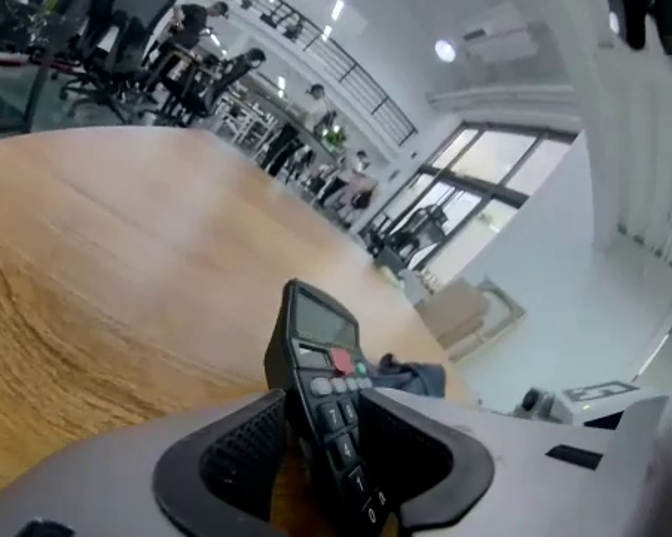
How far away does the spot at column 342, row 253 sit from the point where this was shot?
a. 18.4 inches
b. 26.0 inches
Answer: b.
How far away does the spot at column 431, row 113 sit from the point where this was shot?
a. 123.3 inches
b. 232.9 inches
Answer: b.
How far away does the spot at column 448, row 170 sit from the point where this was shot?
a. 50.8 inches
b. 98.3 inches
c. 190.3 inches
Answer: c.
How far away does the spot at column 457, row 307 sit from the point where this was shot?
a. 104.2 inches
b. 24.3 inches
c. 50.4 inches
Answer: a.
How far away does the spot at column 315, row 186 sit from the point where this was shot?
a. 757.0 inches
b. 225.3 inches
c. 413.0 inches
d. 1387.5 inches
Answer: b.
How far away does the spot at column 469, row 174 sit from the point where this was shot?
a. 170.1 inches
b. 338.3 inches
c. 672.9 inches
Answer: a.
